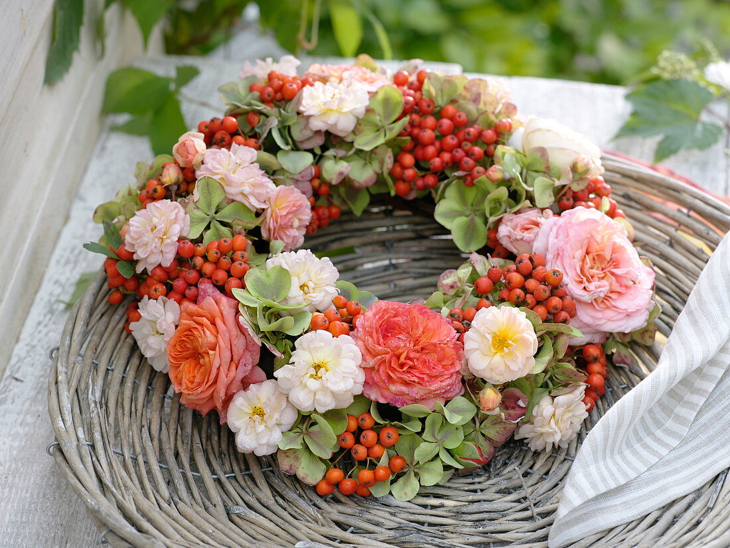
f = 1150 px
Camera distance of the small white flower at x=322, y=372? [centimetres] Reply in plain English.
Seen from the camera, the small white flower at x=322, y=372 lies at a depth of 61.3 cm.
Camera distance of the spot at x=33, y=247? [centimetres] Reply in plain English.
Seen from the camera, the spot at x=33, y=247 lies at a depth of 76.0 cm.
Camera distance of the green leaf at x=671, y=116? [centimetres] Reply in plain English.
Seen from the camera, the green leaf at x=671, y=116 lies at a depth of 87.2 cm.
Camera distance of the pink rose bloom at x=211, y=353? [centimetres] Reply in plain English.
Seen from the camera, the pink rose bloom at x=211, y=353 lies at a depth of 62.0 cm.
